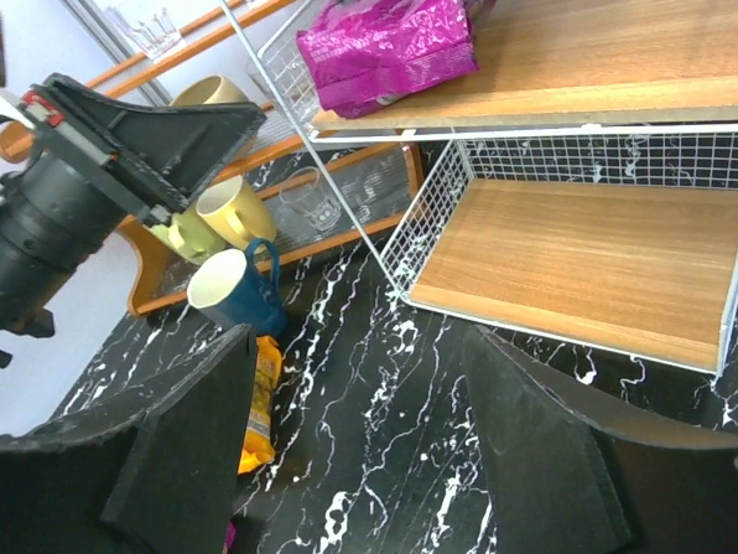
The purple candy bag seen at x=389, y=36 is placed, relative to the blue mug, to the right in this shot.
the depth move for the blue mug to reach the top wooden tier seen at x=582, y=45, relative to the camera, is closer
The side of the image the bottom tier seen at x=620, y=268 must move toward to reach the blue mug is the left.
The photo shows the top wooden tier seen at x=582, y=45, relative to the purple candy bag seen at x=389, y=36, on the right.
Camera depth of the bottom tier seen at x=620, y=268 relative to the purple candy bag seen at x=389, y=36: farther.
Toward the purple candy bag seen at x=389, y=36, the bottom tier seen at x=620, y=268 must move in the image in this vertical direction: up.
The answer for where the blue mug is vertically in the image relative to the top wooden tier seen at x=582, y=45 is down.
